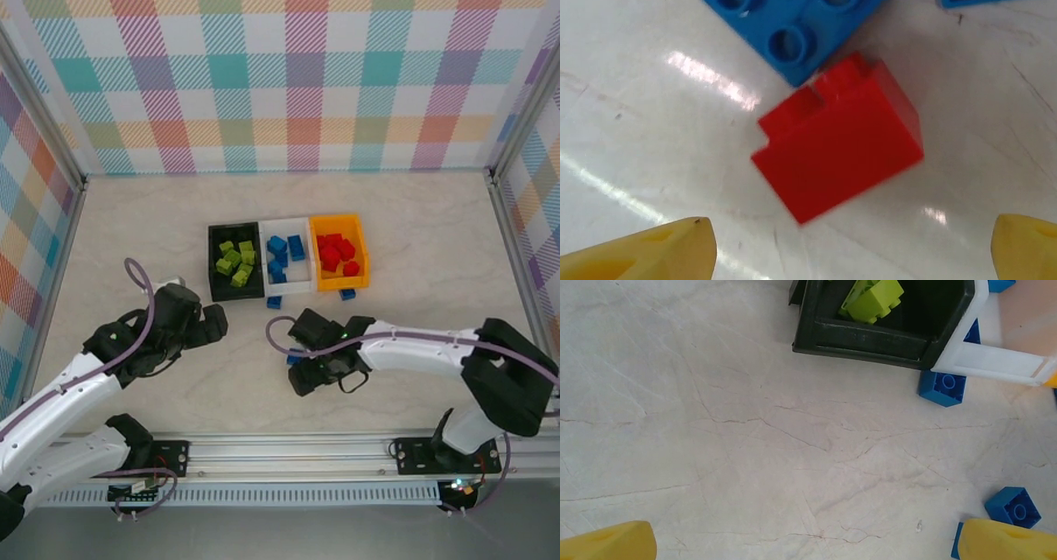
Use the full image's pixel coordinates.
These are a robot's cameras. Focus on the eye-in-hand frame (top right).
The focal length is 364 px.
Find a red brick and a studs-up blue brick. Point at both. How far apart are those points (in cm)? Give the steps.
Red brick: at (837, 153), depth ~ 7.4 cm
Studs-up blue brick: at (794, 32), depth ~ 7.8 cm
Difference across the image ~ 2.7 cm
Depth difference = 7.8 - 7.4 = 0.4 cm
Distance = sqrt(difference across the image**2 + depth difference**2) = sqrt(2.7**2 + 0.4**2) = 2.7 cm
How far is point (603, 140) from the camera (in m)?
0.118
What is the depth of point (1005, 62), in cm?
9.3
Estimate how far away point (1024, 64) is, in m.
0.093
